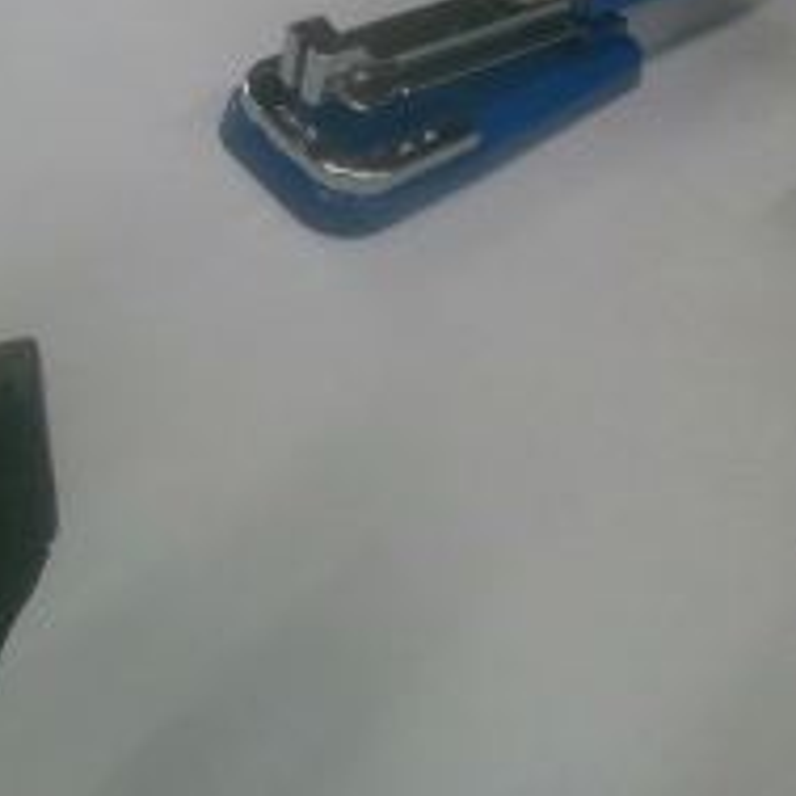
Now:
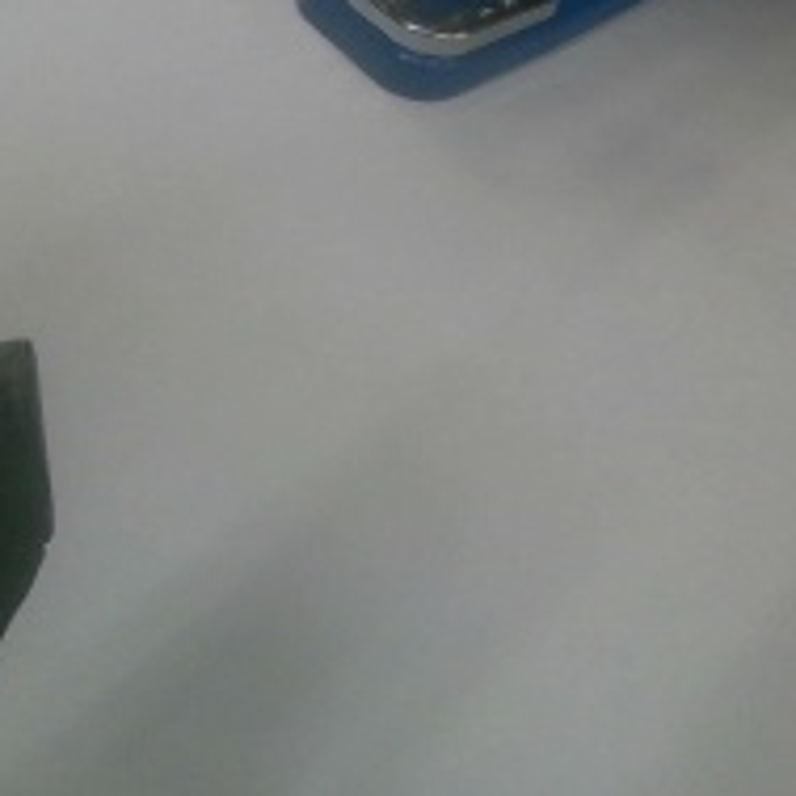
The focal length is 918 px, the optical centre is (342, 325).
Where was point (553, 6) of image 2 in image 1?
[475, 138]
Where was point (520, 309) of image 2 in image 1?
[436, 464]
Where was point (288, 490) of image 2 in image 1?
[190, 678]
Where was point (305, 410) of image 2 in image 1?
[211, 587]
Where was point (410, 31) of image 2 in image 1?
[328, 171]
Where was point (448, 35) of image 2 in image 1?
[368, 174]
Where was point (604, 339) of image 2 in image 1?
[521, 494]
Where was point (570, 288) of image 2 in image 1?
[488, 439]
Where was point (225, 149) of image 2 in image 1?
[141, 297]
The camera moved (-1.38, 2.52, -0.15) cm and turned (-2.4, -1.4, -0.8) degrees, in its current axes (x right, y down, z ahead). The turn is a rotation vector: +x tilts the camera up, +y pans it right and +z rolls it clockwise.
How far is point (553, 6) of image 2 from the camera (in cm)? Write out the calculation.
Same point in image 1: (475, 138)
Lens distortion: small
Without the rotation = (475, 138) rotated by (2.4, 1.4, 0.8) degrees = (502, 99)
Disparity in y = 99 - 6 = 93 px
Pixels from centre = 99 - 325 = -226 px
Depth = (focal length * move down - pixels from centre * move ahead) / disparity = (918 * 2.52 - (-226) * (-0.15)) / 93 = (2313.36 - 33.9) / 93 = 2279.46 / 93 = 24.5 cm
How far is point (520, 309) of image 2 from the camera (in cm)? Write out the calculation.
Same point in image 1: (436, 464)
Lens distortion: small
Without the rotation = (436, 464) rotated by (2.4, 1.4, 0.8) degrees = (456, 427)
Disparity in y = 427 - 309 = 118 px
Pixels from centre = 427 - 325 = 102 px
Depth = (focal length * move down - pixels from centre * move ahead) / disparity = (918 * 2.52 - 102 * (-0.15)) / 118 = (2313.36 - (-15.3)) / 118 = 2328.66 / 118 = 19.7 cm
